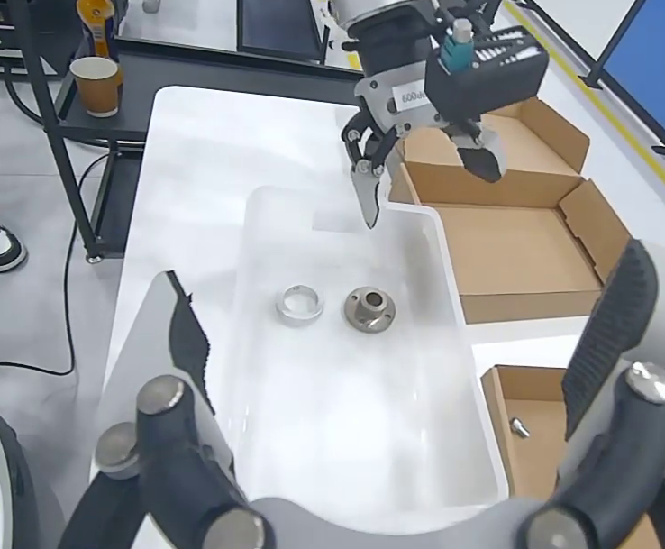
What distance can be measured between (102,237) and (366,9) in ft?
3.069

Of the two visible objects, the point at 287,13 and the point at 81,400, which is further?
the point at 287,13

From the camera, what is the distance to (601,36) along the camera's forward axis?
7.095 feet

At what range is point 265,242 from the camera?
489 mm

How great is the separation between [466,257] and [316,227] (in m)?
0.194

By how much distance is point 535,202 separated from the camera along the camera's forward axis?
0.628 m

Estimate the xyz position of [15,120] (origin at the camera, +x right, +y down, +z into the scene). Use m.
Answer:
(-0.865, -0.420, 1.273)

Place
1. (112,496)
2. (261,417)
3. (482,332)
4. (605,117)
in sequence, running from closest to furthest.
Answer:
(112,496), (261,417), (482,332), (605,117)

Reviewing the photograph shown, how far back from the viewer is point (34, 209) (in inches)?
44.33

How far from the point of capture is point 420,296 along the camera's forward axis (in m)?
0.457

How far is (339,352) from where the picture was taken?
442mm

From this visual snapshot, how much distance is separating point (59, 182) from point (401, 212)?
1.050 m

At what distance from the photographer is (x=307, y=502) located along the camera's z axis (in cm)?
36.8

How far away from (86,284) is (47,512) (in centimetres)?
43.9

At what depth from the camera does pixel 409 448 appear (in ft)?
1.318

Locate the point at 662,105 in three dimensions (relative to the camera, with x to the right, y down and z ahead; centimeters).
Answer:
(168.5, -85.4, 190.3)

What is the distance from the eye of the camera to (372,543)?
6.2 centimetres

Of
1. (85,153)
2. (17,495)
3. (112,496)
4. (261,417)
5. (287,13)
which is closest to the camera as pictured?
(112,496)

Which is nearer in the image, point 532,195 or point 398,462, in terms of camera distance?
point 398,462

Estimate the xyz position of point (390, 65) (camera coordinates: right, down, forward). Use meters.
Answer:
(0.037, -0.150, 0.300)

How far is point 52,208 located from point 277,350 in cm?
96.1

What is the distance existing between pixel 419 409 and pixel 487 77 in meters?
0.310

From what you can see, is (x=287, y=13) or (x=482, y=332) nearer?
(x=482, y=332)
